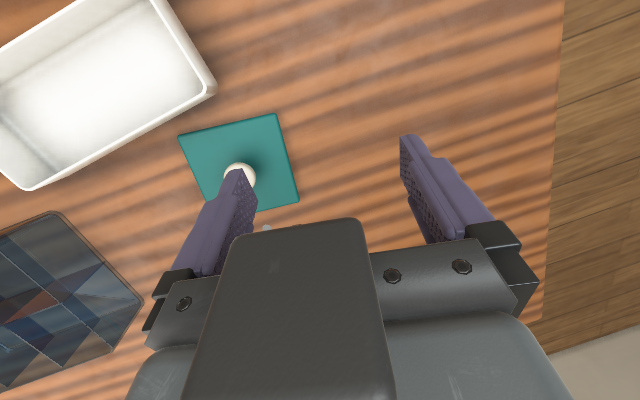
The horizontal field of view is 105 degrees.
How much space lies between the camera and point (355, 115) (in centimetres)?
30.9

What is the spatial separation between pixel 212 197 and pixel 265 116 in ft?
0.410

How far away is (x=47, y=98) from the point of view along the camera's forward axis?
262mm

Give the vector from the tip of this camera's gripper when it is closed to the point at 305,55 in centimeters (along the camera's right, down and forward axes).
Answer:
(-1.8, -14.2, 11.9)

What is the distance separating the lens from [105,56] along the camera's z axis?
0.253 m

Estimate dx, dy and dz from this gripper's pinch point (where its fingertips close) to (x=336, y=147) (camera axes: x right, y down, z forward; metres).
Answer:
(0.020, -0.050, 0.166)

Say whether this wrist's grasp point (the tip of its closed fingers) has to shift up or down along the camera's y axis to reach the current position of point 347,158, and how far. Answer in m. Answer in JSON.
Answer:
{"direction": "up", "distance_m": 0.037}

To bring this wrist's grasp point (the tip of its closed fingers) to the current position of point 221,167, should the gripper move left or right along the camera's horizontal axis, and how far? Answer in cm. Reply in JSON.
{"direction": "left", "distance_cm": 12.3}

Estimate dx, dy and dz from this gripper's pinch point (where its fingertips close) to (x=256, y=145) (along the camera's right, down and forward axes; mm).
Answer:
(-78, -48, 145)

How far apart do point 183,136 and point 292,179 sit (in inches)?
5.35

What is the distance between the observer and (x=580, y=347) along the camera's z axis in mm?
1962

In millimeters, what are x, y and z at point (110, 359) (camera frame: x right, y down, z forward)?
(-361, 275, 430)

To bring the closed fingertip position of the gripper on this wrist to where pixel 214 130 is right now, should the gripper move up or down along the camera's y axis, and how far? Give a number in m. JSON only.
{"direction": "up", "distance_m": 0.063}

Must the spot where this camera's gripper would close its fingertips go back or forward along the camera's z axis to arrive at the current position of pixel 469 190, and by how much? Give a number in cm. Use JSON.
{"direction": "back", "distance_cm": 5.9}

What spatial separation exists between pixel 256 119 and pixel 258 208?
0.115 m

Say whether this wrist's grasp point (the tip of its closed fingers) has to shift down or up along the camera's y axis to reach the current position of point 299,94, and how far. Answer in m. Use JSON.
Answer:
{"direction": "up", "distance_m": 0.105}

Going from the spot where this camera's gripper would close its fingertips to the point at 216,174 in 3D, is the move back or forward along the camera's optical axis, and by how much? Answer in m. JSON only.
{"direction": "forward", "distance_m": 0.154}

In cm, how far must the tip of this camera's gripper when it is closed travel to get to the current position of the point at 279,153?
16.6

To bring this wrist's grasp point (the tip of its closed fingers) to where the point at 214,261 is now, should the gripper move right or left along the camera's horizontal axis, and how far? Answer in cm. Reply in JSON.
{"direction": "left", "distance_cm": 4.5}

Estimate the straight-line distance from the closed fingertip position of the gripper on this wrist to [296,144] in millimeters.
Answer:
169
